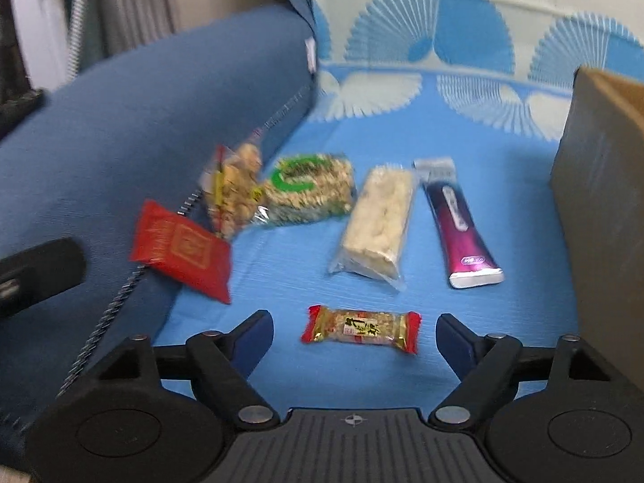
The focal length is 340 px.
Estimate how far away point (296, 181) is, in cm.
28.0
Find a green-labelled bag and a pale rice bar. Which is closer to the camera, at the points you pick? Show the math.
Green-labelled bag: at (309, 190), depth ≈ 27.2 cm
Pale rice bar: at (378, 225), depth ≈ 22.9 cm
Comparison: 22.9 < 27.2
Closer: pale rice bar
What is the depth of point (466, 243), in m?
0.235
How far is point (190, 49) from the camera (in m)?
0.257
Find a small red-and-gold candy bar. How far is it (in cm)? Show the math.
Location: (361, 329)
Edges: (308, 322), (418, 333)
Apparent size = √((418 − 308)² + (333 − 322)²) = 111 px
True size ≈ 6.7 cm
Distance from the camera = focal length × true size / apparent size = 340 × 6.7 / 111 = 20.5 cm
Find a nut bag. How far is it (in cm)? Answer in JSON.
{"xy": [233, 194], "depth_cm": 25.4}
